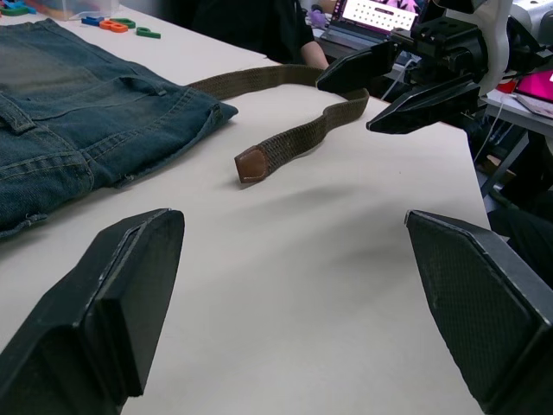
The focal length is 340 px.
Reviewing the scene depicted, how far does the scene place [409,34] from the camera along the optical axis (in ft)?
0.89

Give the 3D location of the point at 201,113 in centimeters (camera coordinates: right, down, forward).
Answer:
(-7.7, -9.8, 35.5)

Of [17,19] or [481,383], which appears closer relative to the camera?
[481,383]

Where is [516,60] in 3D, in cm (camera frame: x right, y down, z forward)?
(18.5, -11.4, 25.8)

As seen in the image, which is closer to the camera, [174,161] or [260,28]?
[174,161]

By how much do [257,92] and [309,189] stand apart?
0.781 feet

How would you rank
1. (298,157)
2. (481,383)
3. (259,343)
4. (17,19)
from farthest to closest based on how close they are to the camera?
1. (17,19)
2. (298,157)
3. (259,343)
4. (481,383)

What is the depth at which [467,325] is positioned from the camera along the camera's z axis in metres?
0.07

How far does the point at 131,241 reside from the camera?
0.231ft

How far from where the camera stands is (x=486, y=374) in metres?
0.07

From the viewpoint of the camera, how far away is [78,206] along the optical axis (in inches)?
9.34

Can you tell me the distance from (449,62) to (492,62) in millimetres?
38

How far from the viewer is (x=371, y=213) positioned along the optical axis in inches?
12.29

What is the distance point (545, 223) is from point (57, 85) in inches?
40.13

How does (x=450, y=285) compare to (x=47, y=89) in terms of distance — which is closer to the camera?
(x=450, y=285)

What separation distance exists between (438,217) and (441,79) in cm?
19.4

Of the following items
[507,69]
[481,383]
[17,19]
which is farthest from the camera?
[17,19]

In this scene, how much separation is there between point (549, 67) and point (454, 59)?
101mm

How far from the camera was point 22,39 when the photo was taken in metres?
0.45

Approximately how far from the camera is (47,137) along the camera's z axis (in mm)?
250

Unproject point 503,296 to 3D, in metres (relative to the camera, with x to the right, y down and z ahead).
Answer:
(0.042, 0.016, 0.062)

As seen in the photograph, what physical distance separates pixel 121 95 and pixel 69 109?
70mm

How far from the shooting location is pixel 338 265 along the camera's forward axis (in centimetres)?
24.9
